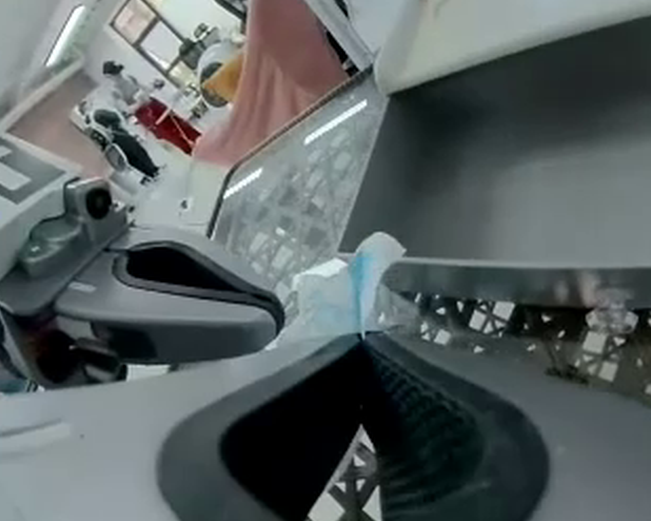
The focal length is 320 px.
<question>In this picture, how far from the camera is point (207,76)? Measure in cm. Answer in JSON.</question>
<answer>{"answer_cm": 105.5}</answer>
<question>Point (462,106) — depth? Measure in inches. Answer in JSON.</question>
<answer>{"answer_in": 7.5}</answer>
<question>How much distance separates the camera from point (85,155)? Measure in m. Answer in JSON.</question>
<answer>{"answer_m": 4.479}</answer>
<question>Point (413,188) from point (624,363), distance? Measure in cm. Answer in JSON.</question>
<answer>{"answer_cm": 15.0}</answer>
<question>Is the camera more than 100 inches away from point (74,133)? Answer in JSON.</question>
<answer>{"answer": true}</answer>
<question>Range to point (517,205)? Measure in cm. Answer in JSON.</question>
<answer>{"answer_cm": 16.0}</answer>
